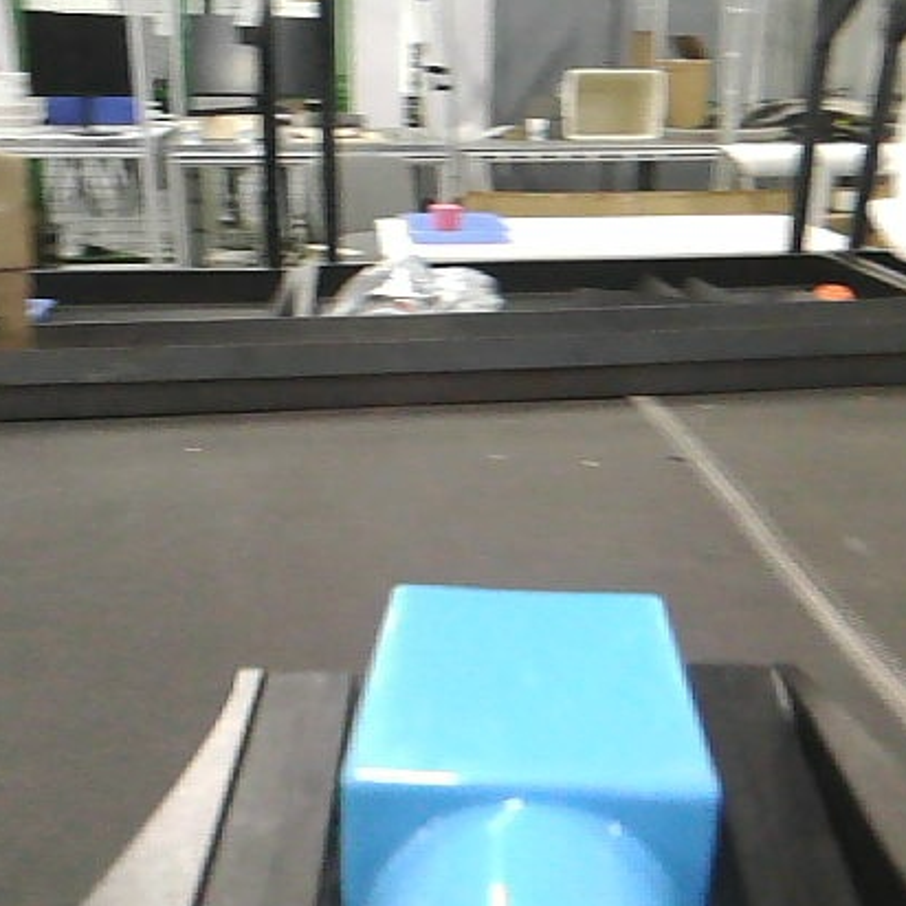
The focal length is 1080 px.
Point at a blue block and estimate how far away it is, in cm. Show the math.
Location: (531, 786)
Edge pixels: (341, 801), (717, 801)
Size in pixels = 717 − 341 = 376 px
Real size ≈ 2.9 cm
Distance from the camera = focal length × real size / size in pixels = 1080 × 2.9 / 376 = 8.3 cm
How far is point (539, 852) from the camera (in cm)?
7.9
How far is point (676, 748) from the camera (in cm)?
8.8
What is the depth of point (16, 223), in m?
1.24
